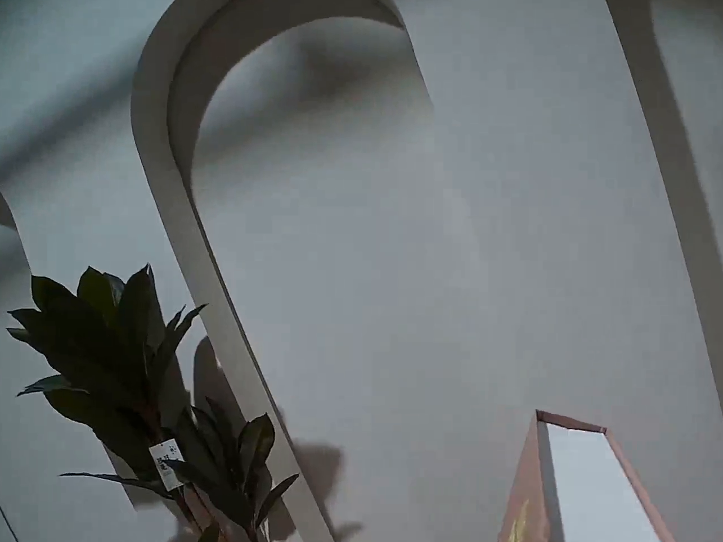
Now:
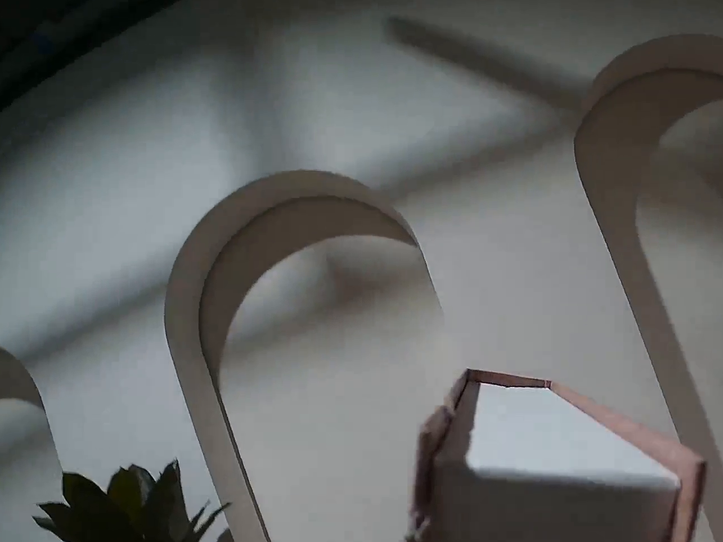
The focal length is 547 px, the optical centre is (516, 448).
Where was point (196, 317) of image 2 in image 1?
[165, 115]
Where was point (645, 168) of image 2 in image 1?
out of view
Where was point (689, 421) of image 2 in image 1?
[694, 234]
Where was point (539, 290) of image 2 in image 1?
[537, 72]
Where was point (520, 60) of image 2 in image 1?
out of view
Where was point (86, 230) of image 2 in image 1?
[52, 36]
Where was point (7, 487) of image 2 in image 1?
out of view
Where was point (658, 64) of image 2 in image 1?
out of view
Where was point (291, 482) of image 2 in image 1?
[271, 290]
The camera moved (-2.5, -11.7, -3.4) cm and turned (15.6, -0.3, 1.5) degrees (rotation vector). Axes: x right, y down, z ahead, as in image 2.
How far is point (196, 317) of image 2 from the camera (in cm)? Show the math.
Match in image 1: (165, 115)
Lens distortion: too large to triangulate
Estimated depth: about 169.7 cm
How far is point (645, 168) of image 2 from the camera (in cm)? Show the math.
Match in image 1: out of view, so can't triangulate
Estimated depth: about 169.9 cm
